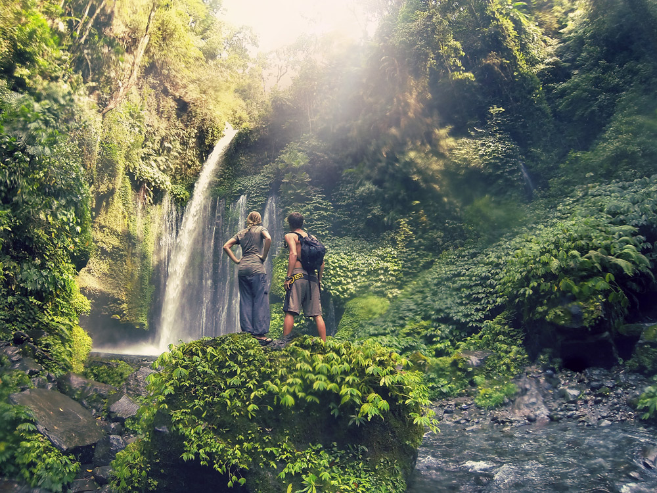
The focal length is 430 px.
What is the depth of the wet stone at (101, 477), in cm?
530.5
